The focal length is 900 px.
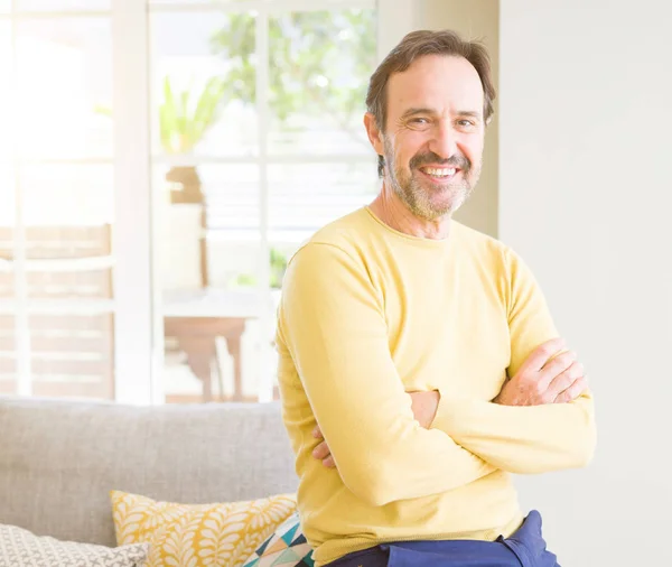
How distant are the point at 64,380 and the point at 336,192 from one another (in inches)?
50.4

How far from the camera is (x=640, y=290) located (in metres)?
2.66

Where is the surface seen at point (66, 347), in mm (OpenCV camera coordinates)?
(-1030, 246, 3457)

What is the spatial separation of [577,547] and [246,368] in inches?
52.4

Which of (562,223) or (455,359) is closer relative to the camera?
(455,359)

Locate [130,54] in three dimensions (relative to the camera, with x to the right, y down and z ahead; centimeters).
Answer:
(-75, -83, 329)

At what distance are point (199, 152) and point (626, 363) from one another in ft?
5.46

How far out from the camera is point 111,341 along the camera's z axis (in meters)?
3.41

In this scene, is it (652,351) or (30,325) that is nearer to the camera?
(652,351)

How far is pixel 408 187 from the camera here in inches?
67.1

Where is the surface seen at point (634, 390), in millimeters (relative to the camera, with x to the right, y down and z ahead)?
(884, 317, 2678)

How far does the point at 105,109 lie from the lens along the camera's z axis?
11.0 feet

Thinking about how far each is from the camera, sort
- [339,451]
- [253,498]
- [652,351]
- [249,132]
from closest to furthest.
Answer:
[339,451]
[253,498]
[652,351]
[249,132]

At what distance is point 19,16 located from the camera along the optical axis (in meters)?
3.37

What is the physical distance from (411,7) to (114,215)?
4.29ft

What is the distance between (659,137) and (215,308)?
1.65 m

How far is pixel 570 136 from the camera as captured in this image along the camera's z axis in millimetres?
2676

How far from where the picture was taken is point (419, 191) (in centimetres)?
170

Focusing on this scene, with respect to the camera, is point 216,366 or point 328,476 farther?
point 216,366

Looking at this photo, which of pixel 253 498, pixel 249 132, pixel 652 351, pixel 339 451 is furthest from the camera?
pixel 249 132

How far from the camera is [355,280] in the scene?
5.20 ft

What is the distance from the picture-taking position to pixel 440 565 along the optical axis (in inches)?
59.1

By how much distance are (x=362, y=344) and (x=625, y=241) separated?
1417 mm
